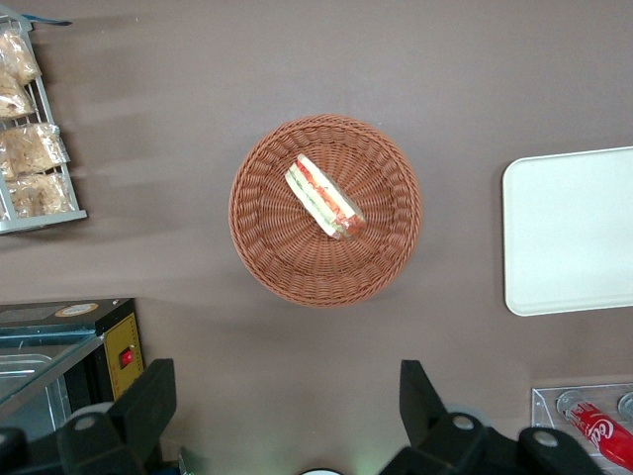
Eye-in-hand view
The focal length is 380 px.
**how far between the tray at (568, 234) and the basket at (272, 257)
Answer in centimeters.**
49 cm

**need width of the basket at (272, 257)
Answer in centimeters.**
29 cm

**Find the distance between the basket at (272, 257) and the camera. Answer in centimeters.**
63 cm

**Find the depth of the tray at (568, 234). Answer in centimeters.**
63 cm

